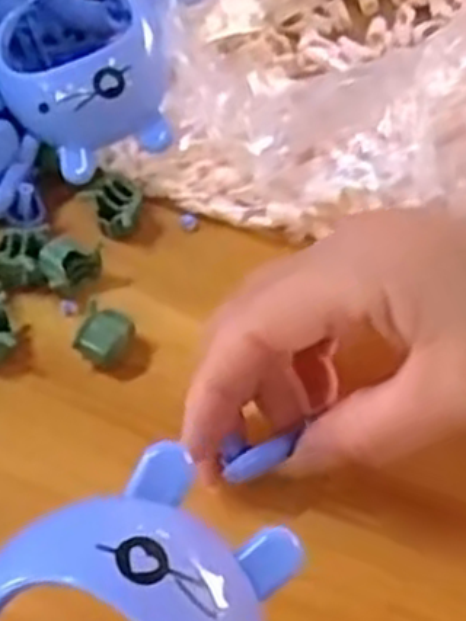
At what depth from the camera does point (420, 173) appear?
1.120ft

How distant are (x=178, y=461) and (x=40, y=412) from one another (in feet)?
0.372

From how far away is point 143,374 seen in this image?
0.320 m

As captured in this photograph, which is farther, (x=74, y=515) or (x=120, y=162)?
(x=120, y=162)

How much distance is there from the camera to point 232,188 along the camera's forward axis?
0.354m

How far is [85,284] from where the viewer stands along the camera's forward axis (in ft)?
1.122

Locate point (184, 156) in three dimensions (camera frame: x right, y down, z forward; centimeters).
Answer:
(-1.7, -5.3, 35.8)

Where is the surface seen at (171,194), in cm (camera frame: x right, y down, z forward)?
(-2.1, -4.0, 35.9)

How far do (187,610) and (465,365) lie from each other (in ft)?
0.317

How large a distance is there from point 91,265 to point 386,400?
0.122 metres

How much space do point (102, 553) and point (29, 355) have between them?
14.5 centimetres

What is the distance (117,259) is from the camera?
0.352 meters

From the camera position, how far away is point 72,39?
1.287ft

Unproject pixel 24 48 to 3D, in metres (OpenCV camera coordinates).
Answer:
(-0.076, -0.095, 0.381)

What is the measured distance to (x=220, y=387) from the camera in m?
0.266

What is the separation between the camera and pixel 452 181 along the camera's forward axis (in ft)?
1.130

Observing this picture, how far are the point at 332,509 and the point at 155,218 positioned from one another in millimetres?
128

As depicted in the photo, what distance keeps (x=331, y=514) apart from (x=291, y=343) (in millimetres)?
61

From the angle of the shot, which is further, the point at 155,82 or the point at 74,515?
the point at 155,82

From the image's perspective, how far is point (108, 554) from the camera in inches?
7.42
